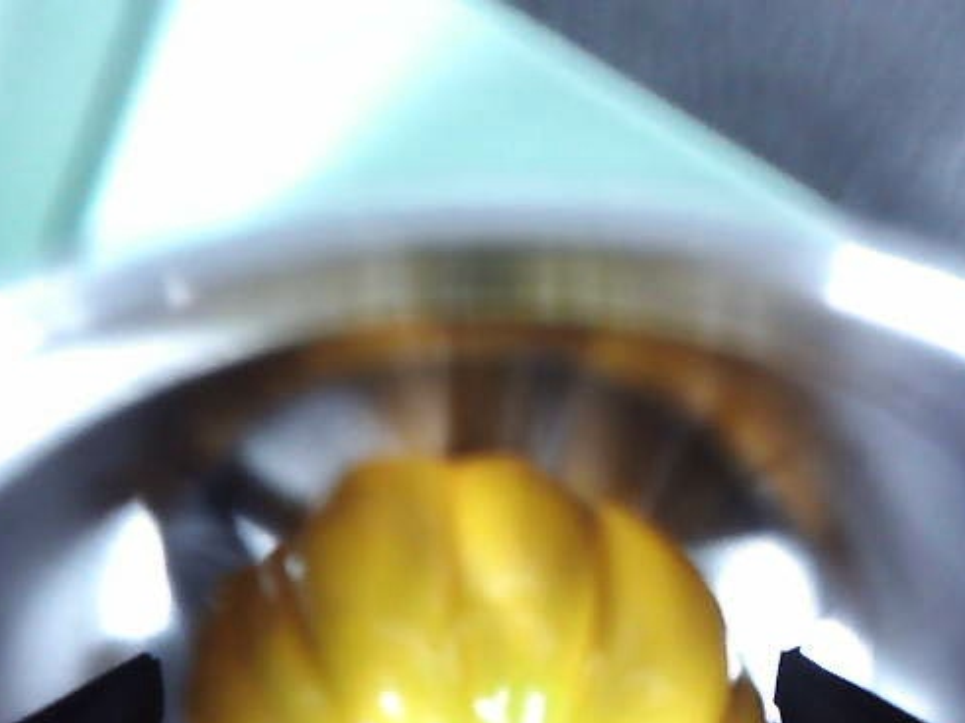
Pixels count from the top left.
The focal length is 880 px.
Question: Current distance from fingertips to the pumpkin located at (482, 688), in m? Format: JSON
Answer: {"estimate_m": 0.029}

